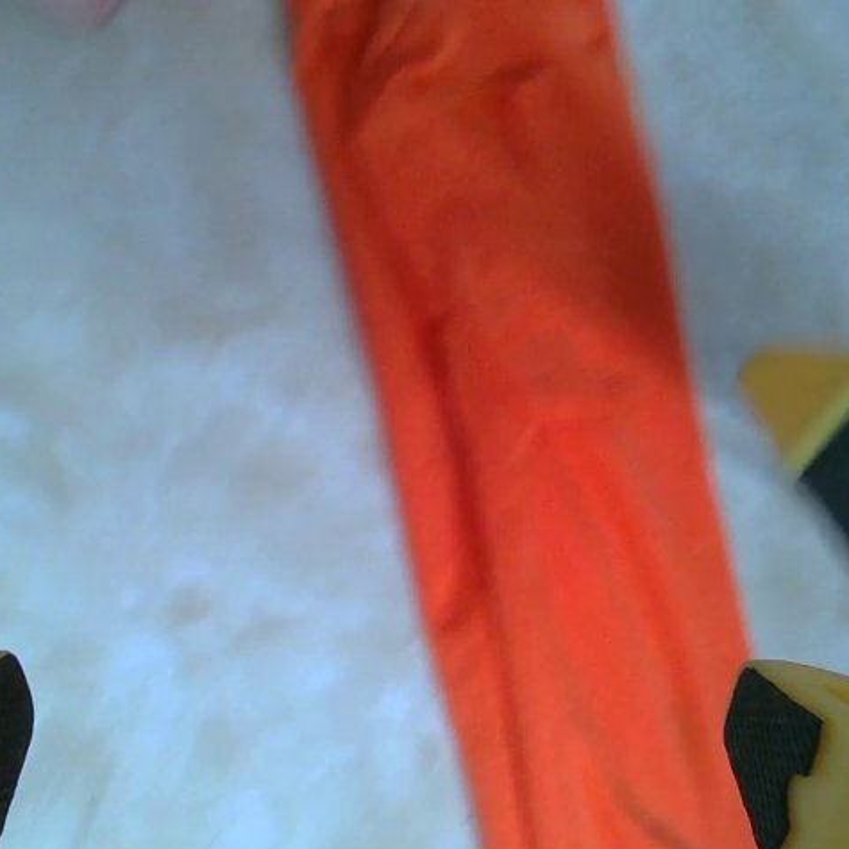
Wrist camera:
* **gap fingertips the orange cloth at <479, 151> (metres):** 0.243
